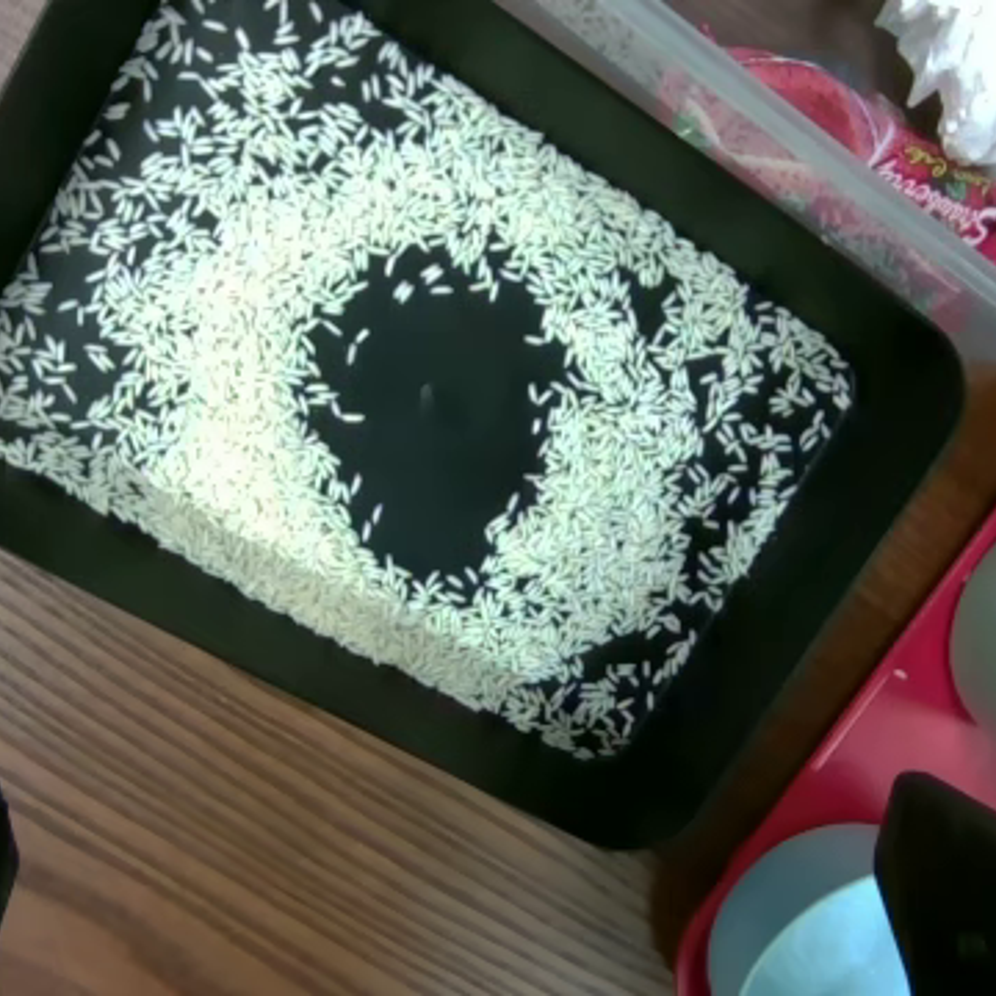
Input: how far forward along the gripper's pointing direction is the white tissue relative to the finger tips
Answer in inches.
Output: Roughly 8 inches.
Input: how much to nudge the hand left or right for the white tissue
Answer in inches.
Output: 6 inches right.
